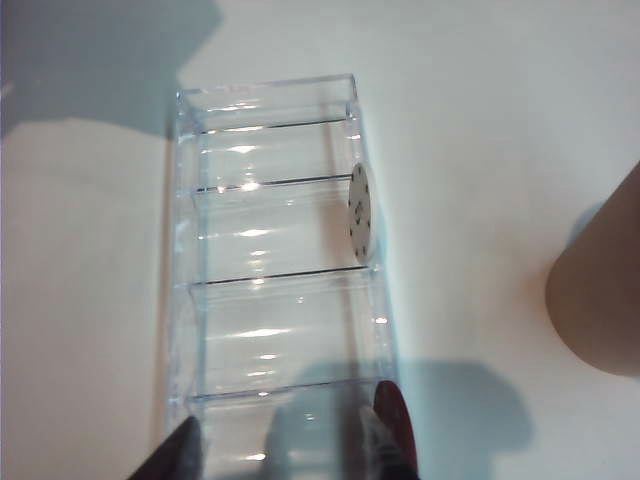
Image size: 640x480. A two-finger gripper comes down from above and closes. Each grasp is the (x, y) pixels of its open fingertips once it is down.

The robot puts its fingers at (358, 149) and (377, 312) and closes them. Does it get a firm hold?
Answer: Yes

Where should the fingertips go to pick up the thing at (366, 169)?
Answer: [[323, 227], [400, 223]]

